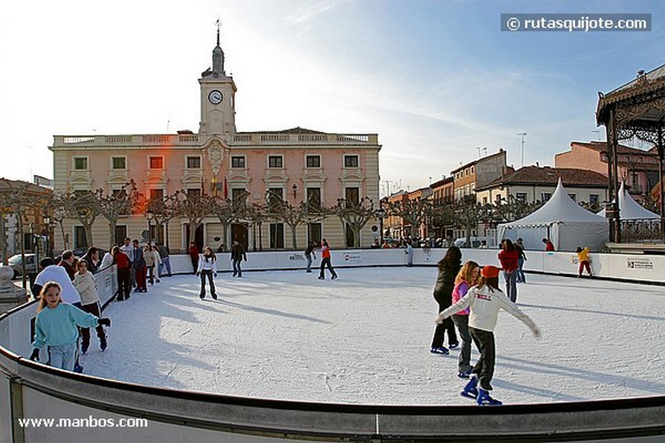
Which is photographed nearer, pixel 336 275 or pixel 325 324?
pixel 325 324

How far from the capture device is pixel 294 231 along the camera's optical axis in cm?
3438

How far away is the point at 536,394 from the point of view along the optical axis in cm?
540

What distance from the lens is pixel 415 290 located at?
1517 cm

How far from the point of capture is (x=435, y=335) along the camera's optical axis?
7.26 metres

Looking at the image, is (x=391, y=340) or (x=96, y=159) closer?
(x=391, y=340)

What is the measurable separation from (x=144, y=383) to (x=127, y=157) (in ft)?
122

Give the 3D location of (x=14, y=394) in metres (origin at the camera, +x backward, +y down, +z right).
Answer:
(-3.37, 1.08, -1.99)

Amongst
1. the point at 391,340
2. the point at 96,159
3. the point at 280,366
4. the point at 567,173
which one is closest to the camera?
the point at 280,366

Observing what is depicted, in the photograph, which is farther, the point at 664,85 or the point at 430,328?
the point at 664,85

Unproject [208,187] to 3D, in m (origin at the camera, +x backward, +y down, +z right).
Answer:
(-39.91, -2.50, -9.19)

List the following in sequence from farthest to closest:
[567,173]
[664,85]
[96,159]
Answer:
[567,173] > [96,159] > [664,85]

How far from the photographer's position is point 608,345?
7672 millimetres

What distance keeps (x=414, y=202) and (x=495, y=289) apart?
31.2 metres

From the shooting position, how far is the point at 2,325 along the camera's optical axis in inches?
209

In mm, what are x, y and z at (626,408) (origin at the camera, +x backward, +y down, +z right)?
(-2582, 898, 1406)

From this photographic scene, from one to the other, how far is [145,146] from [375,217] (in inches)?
705

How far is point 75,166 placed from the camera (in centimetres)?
3972

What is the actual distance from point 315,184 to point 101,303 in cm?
2983

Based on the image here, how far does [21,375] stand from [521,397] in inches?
170

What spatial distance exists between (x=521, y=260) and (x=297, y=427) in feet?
46.1

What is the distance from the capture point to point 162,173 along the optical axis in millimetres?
40031

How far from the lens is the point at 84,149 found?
3966cm
